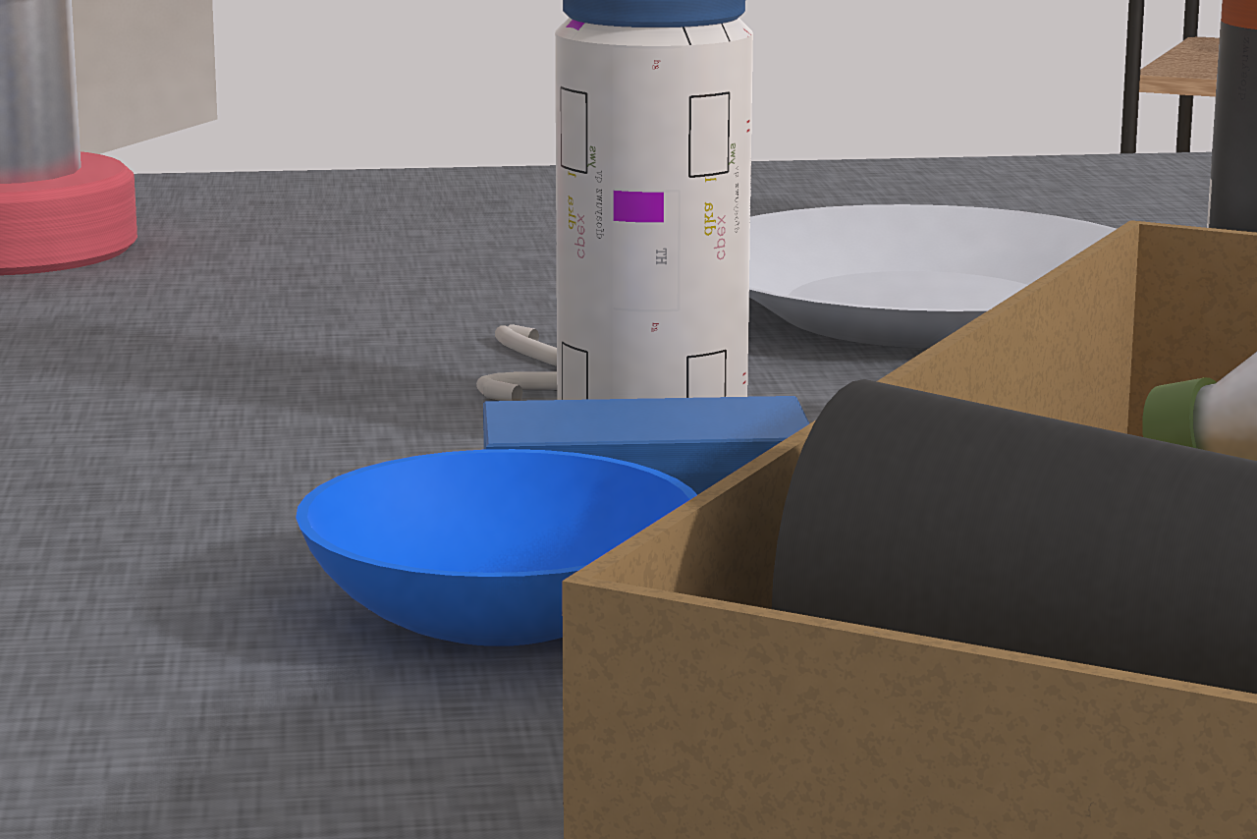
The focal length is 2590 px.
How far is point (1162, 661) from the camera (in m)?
0.496
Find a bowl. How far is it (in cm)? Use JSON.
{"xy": [478, 534], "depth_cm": 72.7}
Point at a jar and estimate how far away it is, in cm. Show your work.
Position in the image: (653, 198)
Edges: (556, 199), (749, 199)
Span in pixels = 749 − 556 = 193 px
Physical span ≈ 6.2 cm
Depth = focal length × physical span ÷ span in pixels = 2590 × 6.2 ÷ 193 = 83.2 cm
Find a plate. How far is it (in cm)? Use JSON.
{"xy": [902, 266], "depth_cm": 107.5}
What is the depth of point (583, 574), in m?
0.500
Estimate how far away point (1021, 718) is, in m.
0.459
